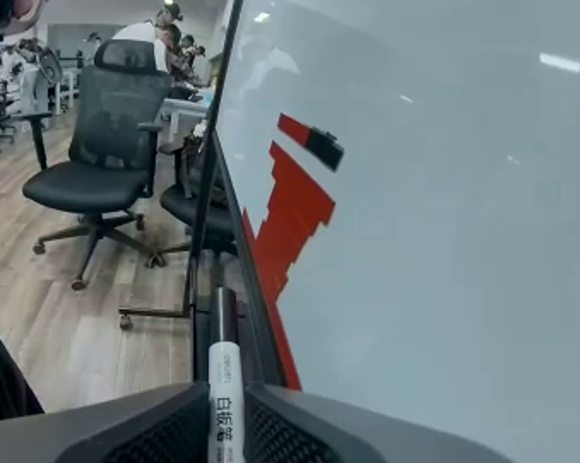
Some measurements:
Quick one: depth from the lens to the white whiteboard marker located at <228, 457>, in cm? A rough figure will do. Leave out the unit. 9
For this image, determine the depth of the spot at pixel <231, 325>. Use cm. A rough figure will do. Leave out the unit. 12
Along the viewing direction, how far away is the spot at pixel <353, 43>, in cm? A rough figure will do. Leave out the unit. 14
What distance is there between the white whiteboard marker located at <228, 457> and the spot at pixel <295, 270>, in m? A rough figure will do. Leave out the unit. 0.11
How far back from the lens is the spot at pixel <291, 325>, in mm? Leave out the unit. 153
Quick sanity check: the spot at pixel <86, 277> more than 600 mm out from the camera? yes
